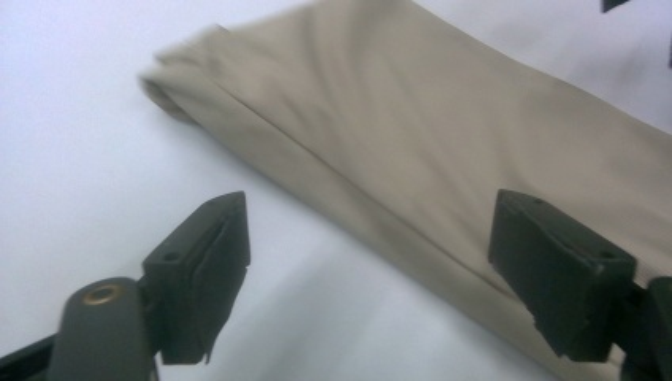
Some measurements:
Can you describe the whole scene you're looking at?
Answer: A piece of beige fabric with a folded edge lies diagonally across a plain, pale surface. Two dark gripper fingers reach in from the lower left and lower right, and small dark shapes show at the upper right edge. The picture is slightly blurry.
Which is further off, point (393, 300) or the cloth located at (444, 134)?
Answer: the cloth located at (444, 134)
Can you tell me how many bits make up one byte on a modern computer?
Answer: One byte is made up of eight bits.
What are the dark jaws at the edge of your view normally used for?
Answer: Gripping and holding objects
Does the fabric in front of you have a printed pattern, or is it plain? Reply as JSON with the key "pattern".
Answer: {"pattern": "plain"}
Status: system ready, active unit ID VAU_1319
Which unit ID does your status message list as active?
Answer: The active unit ID is VAU_1319.
